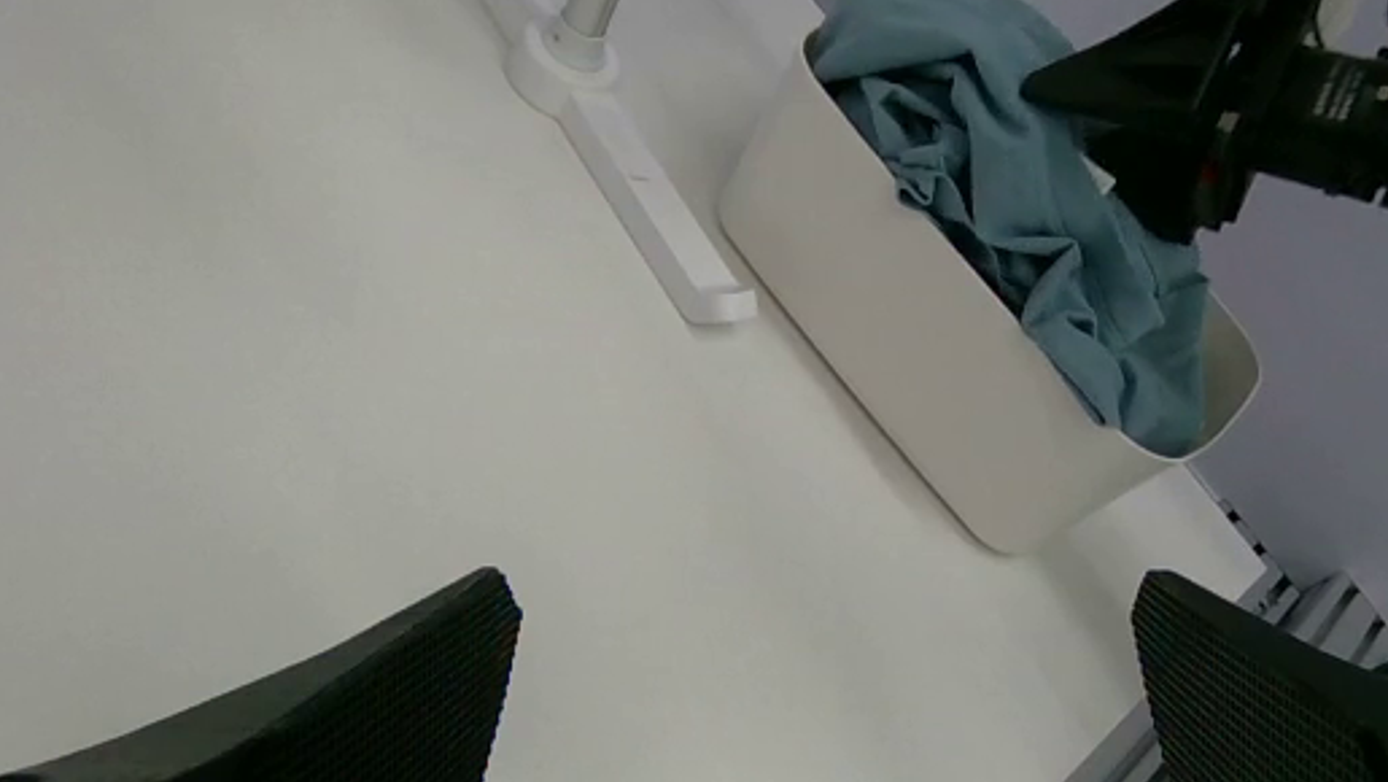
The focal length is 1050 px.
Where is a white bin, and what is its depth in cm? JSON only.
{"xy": [874, 284], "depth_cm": 53.0}
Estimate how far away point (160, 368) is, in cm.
37.1
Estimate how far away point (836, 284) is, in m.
0.55
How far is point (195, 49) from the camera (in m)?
0.46
